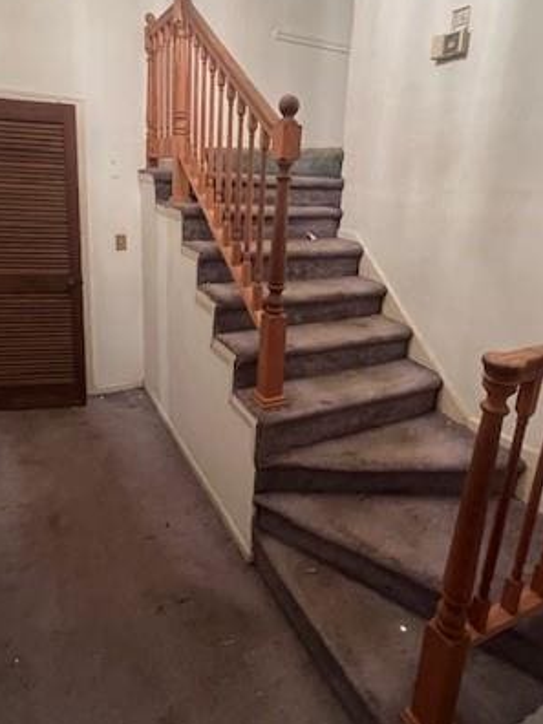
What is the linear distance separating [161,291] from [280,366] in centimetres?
129

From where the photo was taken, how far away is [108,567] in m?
2.17

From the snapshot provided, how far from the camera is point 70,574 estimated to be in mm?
2113

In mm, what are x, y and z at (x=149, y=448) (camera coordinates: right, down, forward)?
(-725, 488, 2981)

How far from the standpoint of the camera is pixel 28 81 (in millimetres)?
2609

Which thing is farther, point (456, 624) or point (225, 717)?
point (225, 717)

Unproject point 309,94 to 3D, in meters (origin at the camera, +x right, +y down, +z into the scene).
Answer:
(0.30, -2.09, 3.62)

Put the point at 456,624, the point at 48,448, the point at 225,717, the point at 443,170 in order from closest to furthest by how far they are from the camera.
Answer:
the point at 456,624
the point at 225,717
the point at 443,170
the point at 48,448

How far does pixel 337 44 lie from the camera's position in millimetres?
3549

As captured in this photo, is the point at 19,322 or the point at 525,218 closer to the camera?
the point at 525,218

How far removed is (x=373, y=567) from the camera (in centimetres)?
190

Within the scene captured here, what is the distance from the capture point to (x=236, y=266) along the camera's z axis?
2.15m

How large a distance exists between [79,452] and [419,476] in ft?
6.10

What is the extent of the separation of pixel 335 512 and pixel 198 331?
1050 mm

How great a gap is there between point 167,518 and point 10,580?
2.24ft

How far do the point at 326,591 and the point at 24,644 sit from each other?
106 centimetres

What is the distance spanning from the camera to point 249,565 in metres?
2.22

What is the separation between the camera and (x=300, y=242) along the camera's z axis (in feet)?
9.52

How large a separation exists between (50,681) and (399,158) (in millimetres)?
2641

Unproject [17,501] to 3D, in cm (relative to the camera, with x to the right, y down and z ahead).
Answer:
(-123, 66, 247)

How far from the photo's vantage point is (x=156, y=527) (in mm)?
2400

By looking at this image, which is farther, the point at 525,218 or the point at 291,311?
the point at 291,311

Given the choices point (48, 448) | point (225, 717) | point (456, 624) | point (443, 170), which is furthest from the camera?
point (48, 448)
